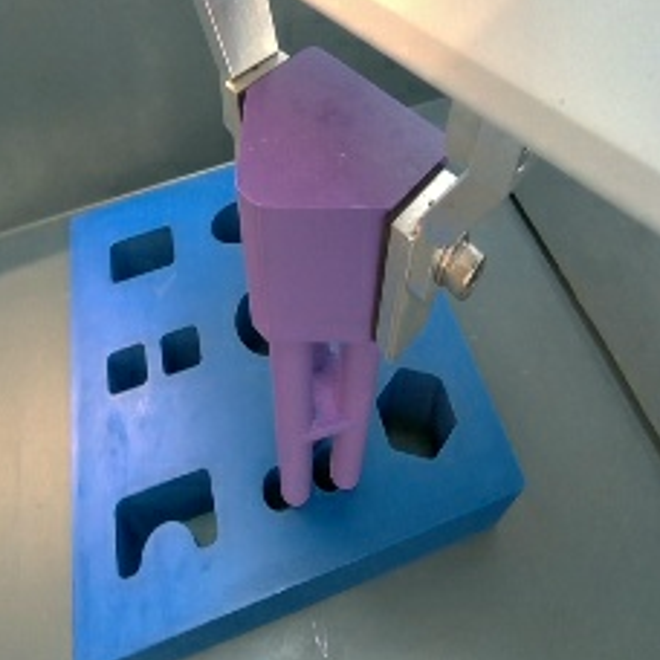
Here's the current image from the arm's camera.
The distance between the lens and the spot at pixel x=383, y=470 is 23.7cm.
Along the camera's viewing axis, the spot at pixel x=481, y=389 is 25.9cm out.
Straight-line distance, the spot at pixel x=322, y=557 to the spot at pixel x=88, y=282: 20.2cm.
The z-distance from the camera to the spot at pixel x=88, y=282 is 28.9cm.
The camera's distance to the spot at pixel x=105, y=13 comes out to 32.0cm.
